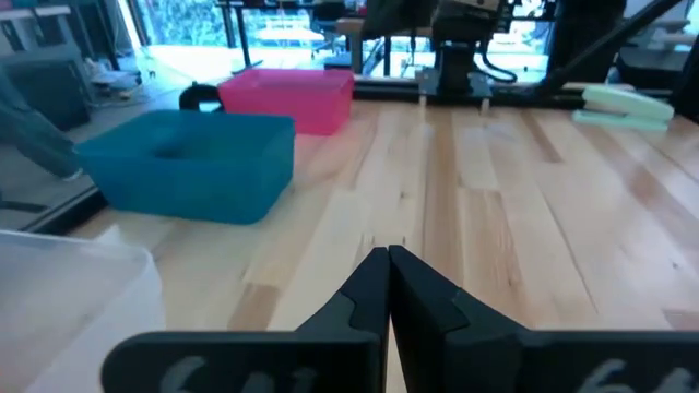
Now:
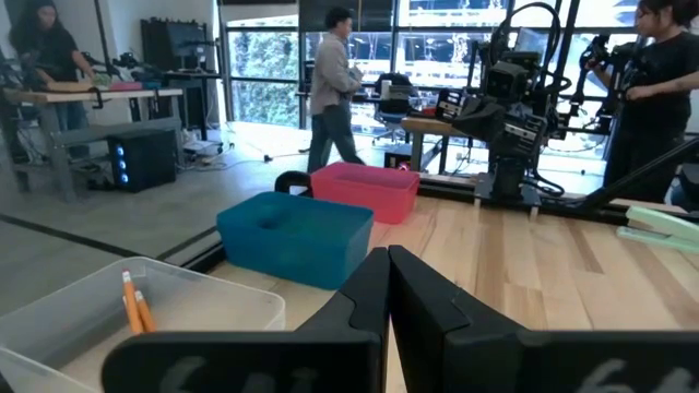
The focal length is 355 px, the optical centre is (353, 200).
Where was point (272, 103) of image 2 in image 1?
[194, 21]
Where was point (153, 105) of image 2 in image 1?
[36, 29]
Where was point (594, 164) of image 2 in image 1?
[536, 59]
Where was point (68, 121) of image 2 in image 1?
out of view
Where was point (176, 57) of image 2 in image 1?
out of view
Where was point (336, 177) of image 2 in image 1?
[251, 85]
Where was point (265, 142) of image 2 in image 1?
[192, 67]
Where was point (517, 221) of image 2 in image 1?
[467, 116]
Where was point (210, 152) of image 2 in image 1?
[126, 84]
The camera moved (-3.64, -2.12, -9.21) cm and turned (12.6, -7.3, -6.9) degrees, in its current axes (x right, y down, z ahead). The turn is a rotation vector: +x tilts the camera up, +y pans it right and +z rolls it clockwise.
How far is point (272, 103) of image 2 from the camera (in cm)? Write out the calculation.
Same point in image 1: (194, 21)
Lens distortion: small
Without the rotation = (194, 21) rotated by (-12.6, 7.3, 6.9) degrees = (271, 103)
Disparity in x = 271 - 272 = -1 px, too small to triangulate
Depth by eye ~ 444.1 cm
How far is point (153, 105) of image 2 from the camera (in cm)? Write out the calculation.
Same point in image 1: (36, 29)
Lens distortion: small
Without the rotation = (36, 29) rotated by (-12.6, 7.3, 6.9) degrees = (144, 100)
Disparity in x = 144 - 153 = -9 px, too small to triangulate
Depth by eye ~ 336.7 cm
